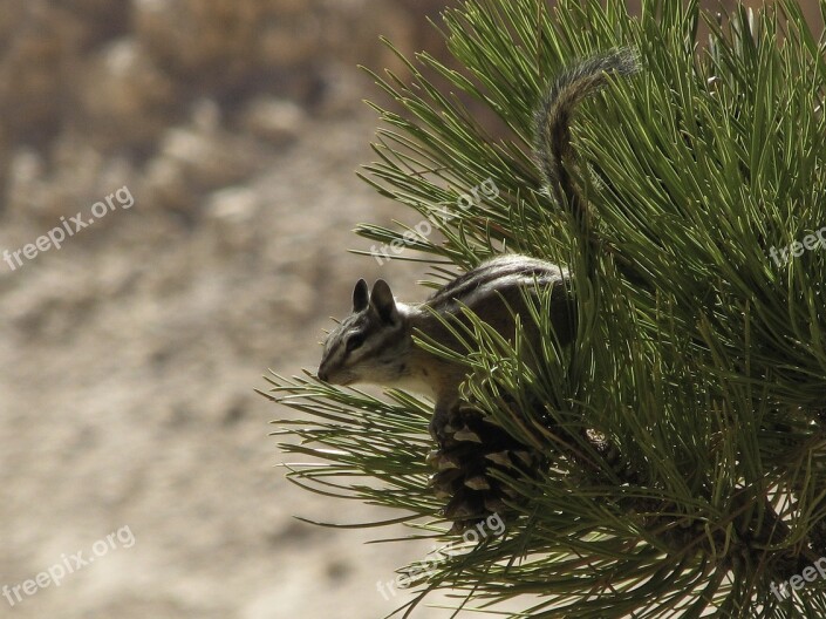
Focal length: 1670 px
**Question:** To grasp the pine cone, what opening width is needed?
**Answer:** Somewhere near 0.042 m.

